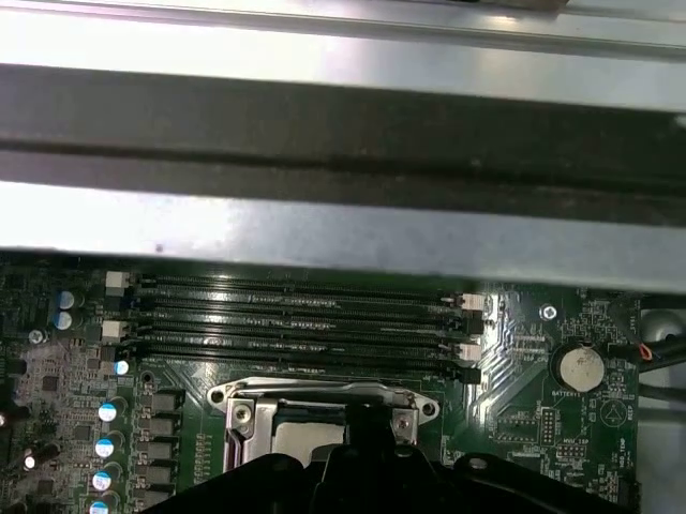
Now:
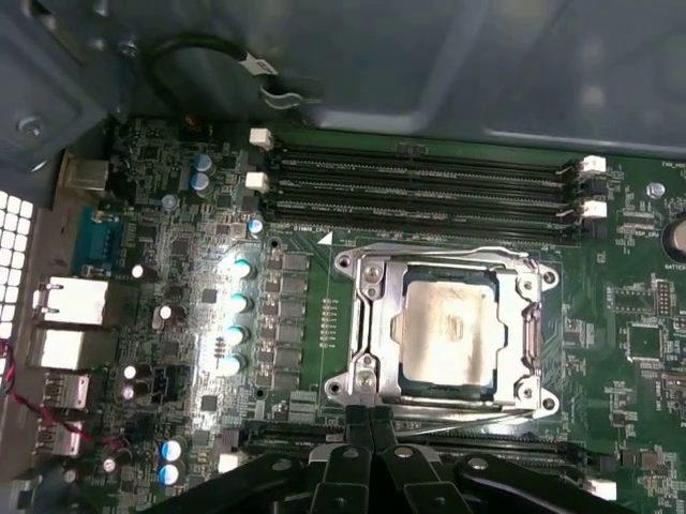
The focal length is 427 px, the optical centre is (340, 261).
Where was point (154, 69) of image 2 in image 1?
out of view
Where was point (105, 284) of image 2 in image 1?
out of view
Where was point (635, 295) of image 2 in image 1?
[518, 423]
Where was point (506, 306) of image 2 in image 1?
hidden
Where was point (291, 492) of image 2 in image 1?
on the gripper
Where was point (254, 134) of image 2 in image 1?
[111, 278]
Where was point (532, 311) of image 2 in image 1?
hidden
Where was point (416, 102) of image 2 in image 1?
hidden
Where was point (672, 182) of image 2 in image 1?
[566, 303]
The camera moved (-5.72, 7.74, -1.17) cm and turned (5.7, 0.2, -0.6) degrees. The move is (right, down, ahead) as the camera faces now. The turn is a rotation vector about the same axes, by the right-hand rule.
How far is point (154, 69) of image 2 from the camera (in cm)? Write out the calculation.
In image 1: out of view, so can't triangulate
Estimated depth ≈ 15.7 cm
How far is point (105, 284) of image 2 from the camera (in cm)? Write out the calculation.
In image 1: out of view, so can't triangulate
Estimated depth ≈ 16.0 cm
